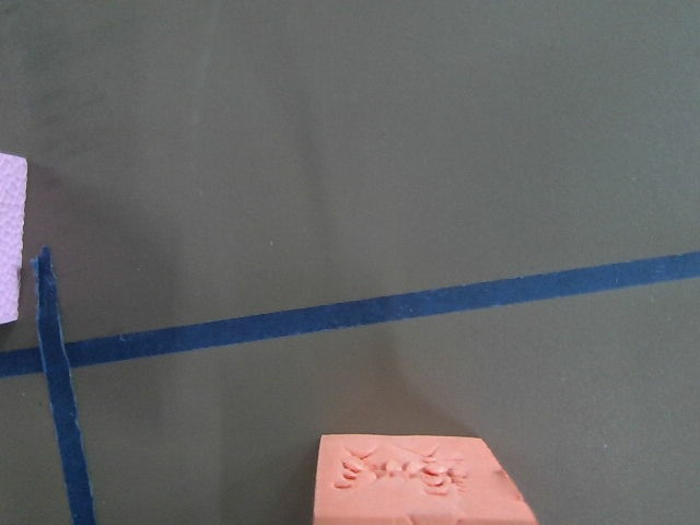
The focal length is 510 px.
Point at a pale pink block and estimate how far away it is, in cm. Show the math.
Position in the image: (375, 480)
Endpoints: (316, 479), (511, 479)
Span in the image = 511 - 316 = 195 px
Actual span ≈ 6.1 cm
Distance from the camera = focal length · actual span / span in the image = 510 · 6.1 / 195 = 16.0 cm
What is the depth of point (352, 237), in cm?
19.0
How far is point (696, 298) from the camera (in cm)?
19.3
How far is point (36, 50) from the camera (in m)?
0.185
